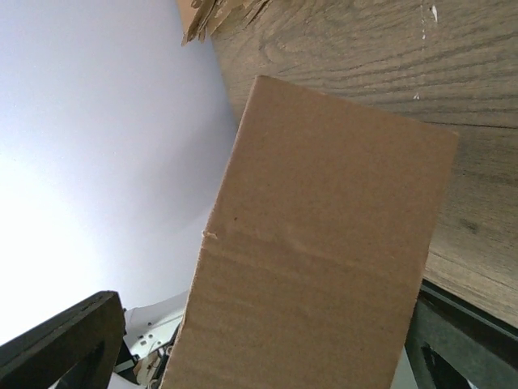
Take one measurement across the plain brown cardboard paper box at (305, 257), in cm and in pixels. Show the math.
Physical span ≈ 6.2 cm
Edges: (205, 230), (418, 289)
Span in the image = √((418 − 205)² + (289 − 230)²) = 221 px
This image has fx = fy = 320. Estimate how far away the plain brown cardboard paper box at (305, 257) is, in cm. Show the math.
Distance from the camera = focal length × physical span / span in the image = 320 × 6.2 / 221 = 9.0 cm
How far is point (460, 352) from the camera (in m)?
0.067
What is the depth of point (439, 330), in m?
0.075
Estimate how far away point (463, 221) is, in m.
0.276
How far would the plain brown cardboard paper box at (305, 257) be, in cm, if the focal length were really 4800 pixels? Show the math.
Distance from the camera = focal length × physical span / span in the image = 4800 × 6.2 / 221 = 134.7 cm
